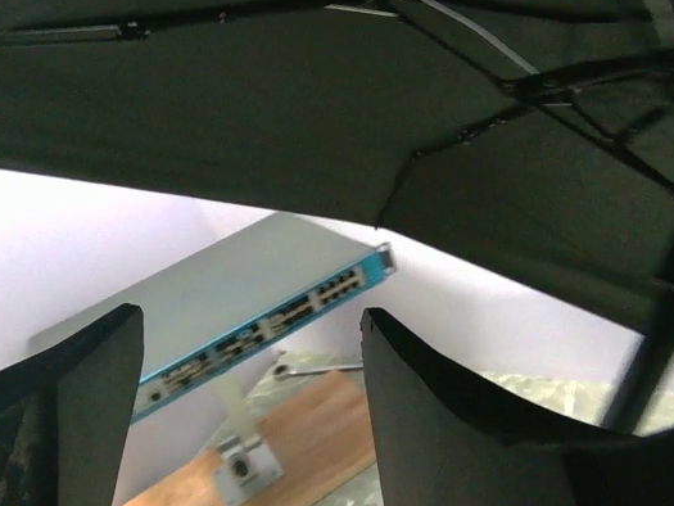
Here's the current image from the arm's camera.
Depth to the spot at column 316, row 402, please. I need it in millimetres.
About 924 mm
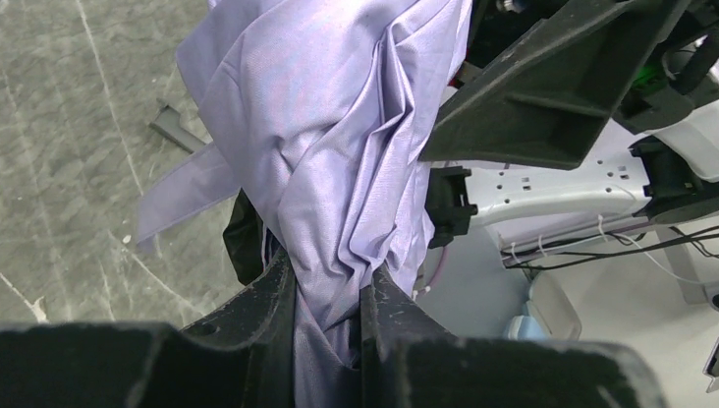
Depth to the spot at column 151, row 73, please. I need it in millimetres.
About 434 mm
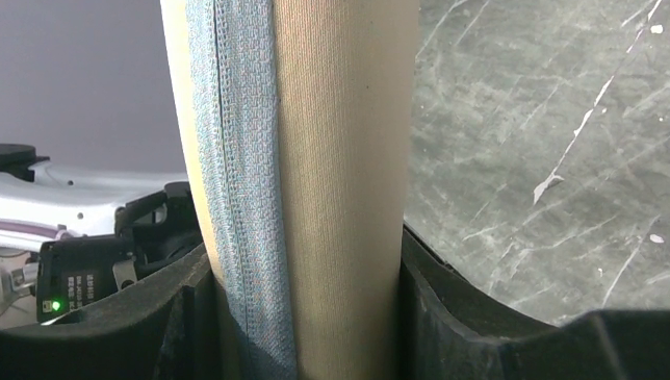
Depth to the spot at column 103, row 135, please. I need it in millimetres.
About 713 mm
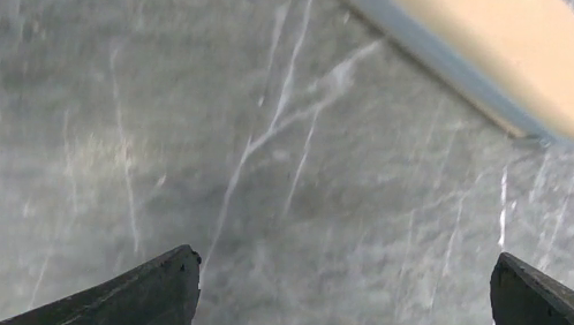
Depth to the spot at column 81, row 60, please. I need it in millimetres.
About 243 mm
